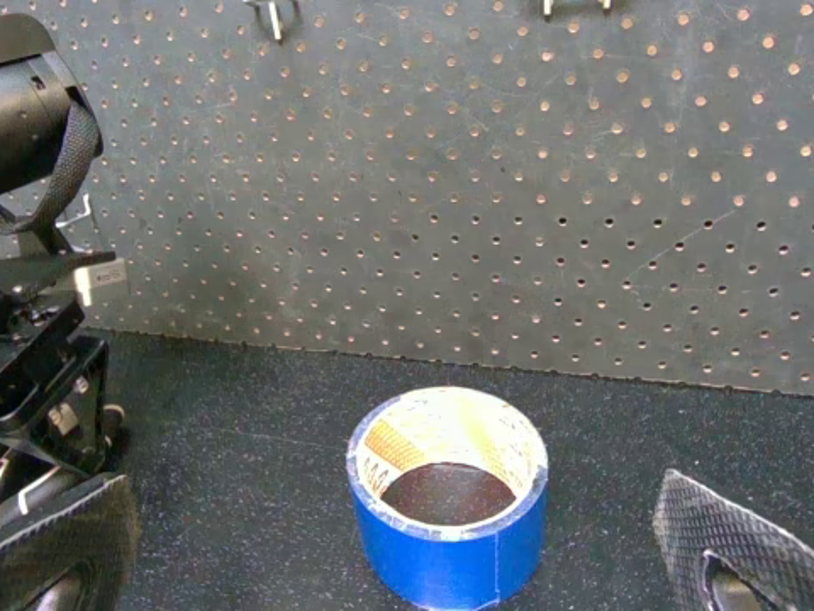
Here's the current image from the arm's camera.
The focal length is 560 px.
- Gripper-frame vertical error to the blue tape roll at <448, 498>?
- 15.0 centimetres down.
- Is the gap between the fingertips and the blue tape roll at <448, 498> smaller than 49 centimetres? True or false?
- True.
